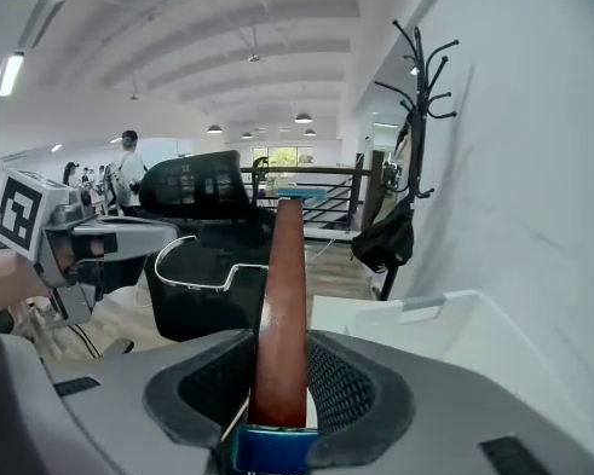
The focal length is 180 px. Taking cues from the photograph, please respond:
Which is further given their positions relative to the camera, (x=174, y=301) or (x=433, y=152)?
(x=433, y=152)

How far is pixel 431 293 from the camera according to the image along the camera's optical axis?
0.774 metres

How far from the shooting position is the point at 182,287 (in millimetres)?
505

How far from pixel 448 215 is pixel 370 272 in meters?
1.247

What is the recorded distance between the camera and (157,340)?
41.39 inches

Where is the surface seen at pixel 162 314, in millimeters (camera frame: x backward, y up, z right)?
(-525, -279, -474)

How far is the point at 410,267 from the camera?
102.2cm

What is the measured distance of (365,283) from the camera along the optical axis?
180.5 cm

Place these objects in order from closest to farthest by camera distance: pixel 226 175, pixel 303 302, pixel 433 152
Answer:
pixel 303 302
pixel 226 175
pixel 433 152

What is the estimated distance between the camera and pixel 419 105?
0.549m

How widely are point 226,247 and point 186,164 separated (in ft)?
0.813

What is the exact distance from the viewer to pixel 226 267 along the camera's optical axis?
484mm

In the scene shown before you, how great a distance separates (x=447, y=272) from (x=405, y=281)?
0.396m

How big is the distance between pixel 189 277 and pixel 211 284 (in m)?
0.077

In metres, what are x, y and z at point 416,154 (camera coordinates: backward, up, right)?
(-0.584, 0.303, 0.441)

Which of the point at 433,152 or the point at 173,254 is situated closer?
the point at 173,254

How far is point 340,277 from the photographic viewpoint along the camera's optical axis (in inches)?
74.16

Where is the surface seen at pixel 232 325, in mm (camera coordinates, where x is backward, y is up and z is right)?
(-525, -282, -200)

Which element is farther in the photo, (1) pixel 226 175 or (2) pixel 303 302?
(1) pixel 226 175

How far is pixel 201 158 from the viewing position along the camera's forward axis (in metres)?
0.412

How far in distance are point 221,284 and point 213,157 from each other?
34.9cm

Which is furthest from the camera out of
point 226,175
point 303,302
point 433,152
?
point 433,152

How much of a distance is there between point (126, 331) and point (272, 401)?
1799 mm
